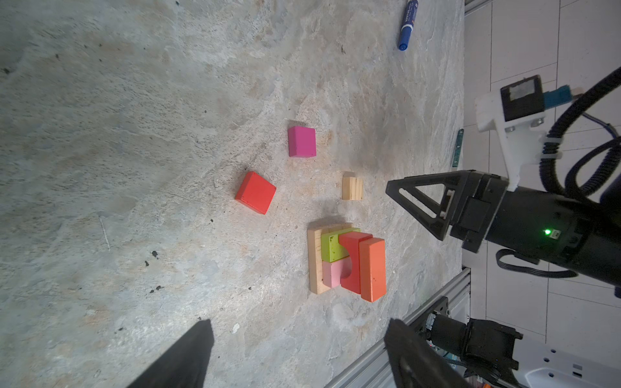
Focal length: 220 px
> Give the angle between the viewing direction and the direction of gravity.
41°
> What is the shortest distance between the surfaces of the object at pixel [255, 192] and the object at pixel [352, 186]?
0.122 meters
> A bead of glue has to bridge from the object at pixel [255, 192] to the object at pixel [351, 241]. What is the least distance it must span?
0.093 meters
